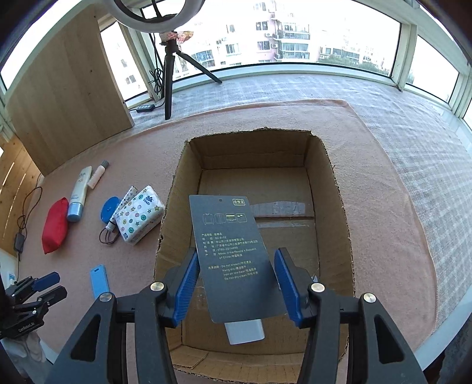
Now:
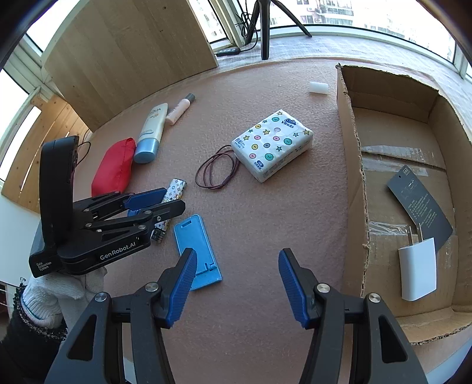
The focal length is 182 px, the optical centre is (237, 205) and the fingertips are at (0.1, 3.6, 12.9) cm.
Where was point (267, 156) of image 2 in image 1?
[129, 230]
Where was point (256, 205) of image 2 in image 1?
[130, 262]
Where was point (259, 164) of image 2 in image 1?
[125, 235]
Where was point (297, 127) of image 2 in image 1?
[151, 204]
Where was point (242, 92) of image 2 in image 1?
[138, 160]
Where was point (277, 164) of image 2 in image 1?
[139, 234]
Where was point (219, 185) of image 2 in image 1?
[111, 245]
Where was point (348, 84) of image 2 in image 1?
[203, 151]
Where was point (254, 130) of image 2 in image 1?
[127, 207]
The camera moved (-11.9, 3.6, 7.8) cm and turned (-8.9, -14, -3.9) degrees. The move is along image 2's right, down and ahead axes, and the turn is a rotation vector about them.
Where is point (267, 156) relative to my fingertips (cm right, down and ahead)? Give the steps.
Match in image 1: (129, 230)
Lens distortion: too large to triangulate
Depth by eye ≈ 16.8 cm
Right of the camera = (x - centre x) × depth / focal length = (267 - 237) × 16.8 / 182 = 2.8 cm
Down from the camera = (y - centre y) × depth / focal length = (156 - 205) × 16.8 / 182 = -4.5 cm
From the fingertips = (right, down, depth) - fingertips = (2.8, -4.5, 16.8) - (0.1, 3.6, 12.9) = (2.7, -8.1, 3.9) cm
Would closing now pinch that exact spot? no
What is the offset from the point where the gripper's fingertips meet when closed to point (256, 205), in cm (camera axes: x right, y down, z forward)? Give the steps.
Match in image 1: (130, 262)
Lens distortion: too large to triangulate
Depth by eye ≈ 18.4 cm
Right of the camera = (x - centre x) × depth / focal length = (256 - 237) × 18.4 / 182 = 1.9 cm
Down from the camera = (y - centre y) × depth / focal length = (205 - 205) × 18.4 / 182 = 0.0 cm
From the fingertips = (right, down, depth) - fingertips = (1.9, 0.0, 18.4) - (0.1, 3.6, 12.9) = (1.8, -3.6, 5.5) cm
Would closing now pinch that exact spot? no
